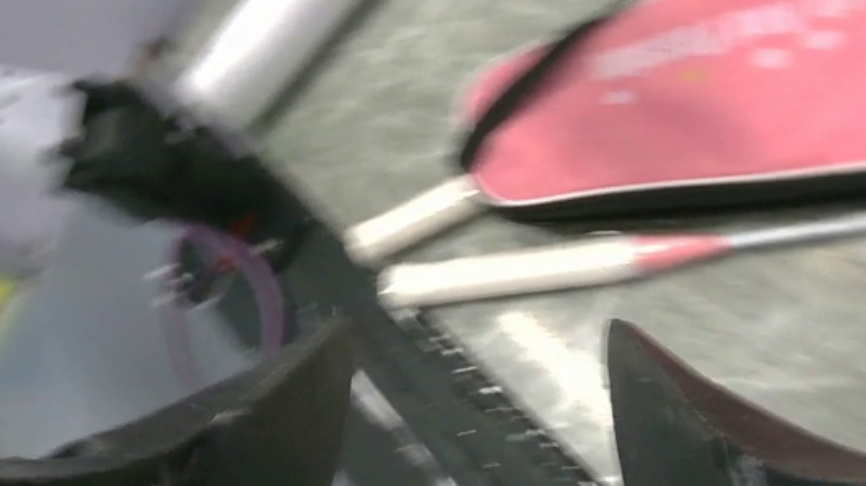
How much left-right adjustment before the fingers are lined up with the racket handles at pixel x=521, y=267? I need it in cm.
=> 1.6 right
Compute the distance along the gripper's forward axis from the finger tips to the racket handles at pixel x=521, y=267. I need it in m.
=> 0.148
